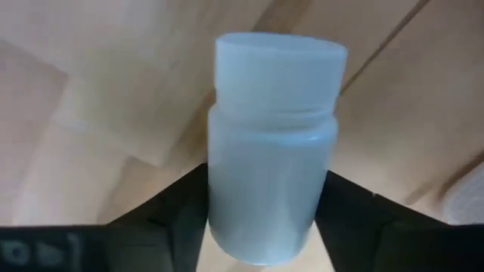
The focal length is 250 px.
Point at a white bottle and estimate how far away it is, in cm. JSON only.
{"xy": [273, 143], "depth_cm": 6.9}
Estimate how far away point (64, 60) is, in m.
0.076
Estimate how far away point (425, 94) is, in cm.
10.0
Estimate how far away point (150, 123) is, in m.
0.090
